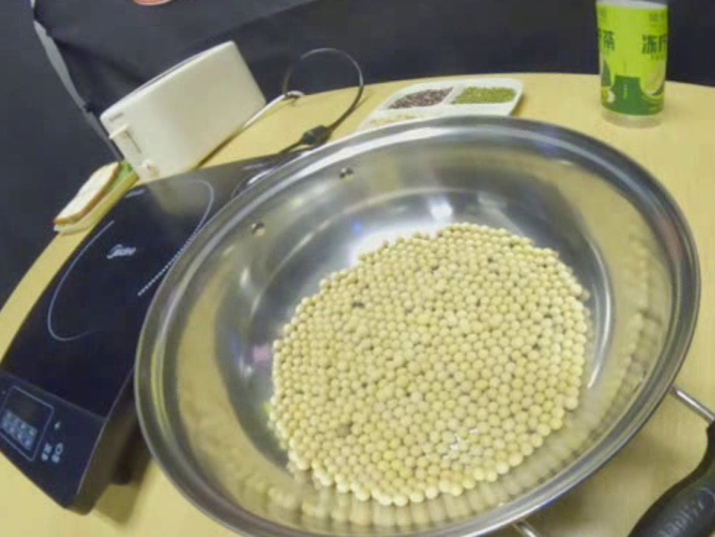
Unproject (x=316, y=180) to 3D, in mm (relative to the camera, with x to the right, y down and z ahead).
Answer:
(-28, -62, 291)

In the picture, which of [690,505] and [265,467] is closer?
[690,505]

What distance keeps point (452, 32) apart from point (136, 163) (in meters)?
0.496

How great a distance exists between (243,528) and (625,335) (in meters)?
0.171

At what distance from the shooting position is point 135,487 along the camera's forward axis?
0.901 ft

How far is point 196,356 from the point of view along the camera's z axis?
9.53 inches

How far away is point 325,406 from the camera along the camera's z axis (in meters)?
0.224

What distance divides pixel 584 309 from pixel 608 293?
0.016m

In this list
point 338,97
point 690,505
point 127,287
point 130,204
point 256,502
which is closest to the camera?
point 690,505

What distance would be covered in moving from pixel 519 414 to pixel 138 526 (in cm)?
26.4

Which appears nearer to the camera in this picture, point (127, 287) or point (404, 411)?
point (404, 411)

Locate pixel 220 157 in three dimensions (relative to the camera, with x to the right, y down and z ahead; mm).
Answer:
(-205, -188, 650)

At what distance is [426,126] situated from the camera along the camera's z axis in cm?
27.4

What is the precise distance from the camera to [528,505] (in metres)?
0.100

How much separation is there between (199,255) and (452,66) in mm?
599

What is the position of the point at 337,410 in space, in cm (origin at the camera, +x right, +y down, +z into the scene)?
(-1.2, 7.6, 22.0)

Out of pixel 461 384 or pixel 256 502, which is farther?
pixel 461 384

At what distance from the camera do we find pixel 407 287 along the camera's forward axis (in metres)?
0.257

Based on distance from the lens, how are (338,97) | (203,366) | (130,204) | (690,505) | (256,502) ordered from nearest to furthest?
(690,505) < (256,502) < (203,366) < (130,204) < (338,97)

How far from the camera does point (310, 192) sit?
29.3cm

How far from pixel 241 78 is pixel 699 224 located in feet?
2.231

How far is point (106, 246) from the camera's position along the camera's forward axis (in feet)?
1.416

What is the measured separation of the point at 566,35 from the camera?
0.575m
